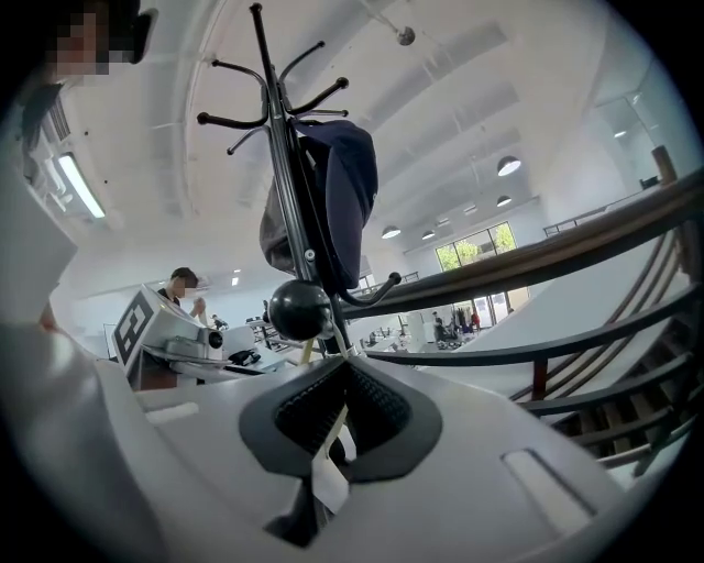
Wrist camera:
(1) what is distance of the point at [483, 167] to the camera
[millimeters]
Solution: 3149 millimeters
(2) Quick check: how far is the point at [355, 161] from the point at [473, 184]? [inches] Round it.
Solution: 223 inches
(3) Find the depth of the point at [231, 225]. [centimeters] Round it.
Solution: 348 centimeters
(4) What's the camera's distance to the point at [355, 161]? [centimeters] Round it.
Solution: 15 centimeters
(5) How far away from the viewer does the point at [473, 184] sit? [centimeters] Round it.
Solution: 376 centimeters
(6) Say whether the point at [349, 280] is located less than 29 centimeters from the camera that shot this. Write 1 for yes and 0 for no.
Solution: 1
